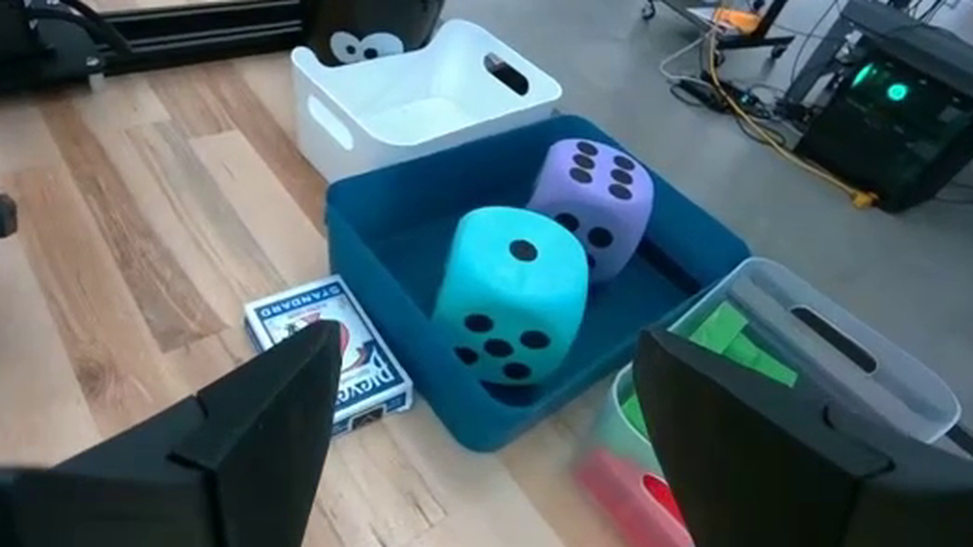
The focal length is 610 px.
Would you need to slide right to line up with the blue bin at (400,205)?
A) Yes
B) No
B)
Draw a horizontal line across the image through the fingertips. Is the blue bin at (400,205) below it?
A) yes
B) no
B)
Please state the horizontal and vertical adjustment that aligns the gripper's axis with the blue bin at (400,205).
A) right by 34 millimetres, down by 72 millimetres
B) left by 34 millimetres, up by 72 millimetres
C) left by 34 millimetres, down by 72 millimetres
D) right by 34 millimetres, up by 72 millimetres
C)
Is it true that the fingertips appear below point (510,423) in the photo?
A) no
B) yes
A)
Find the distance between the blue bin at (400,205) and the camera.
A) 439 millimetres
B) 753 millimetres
A)
